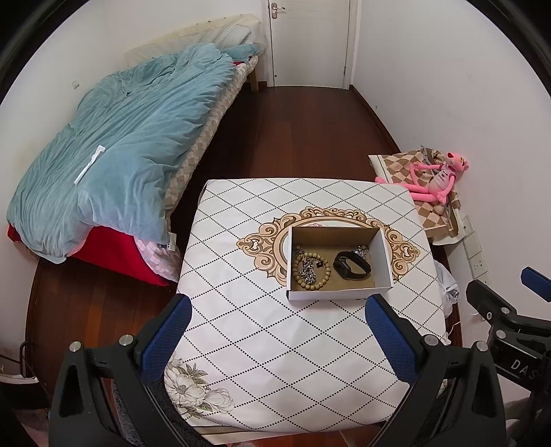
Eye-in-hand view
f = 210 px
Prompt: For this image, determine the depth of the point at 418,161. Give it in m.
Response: 0.780 m.

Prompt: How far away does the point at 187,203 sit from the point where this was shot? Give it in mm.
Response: 1104 mm.

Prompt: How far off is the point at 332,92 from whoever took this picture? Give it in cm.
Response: 188.6 cm.

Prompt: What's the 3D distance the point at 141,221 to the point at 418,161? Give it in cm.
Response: 107.8 cm.

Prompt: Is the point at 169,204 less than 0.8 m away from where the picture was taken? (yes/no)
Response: Yes.

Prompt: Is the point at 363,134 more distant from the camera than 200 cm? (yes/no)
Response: No.

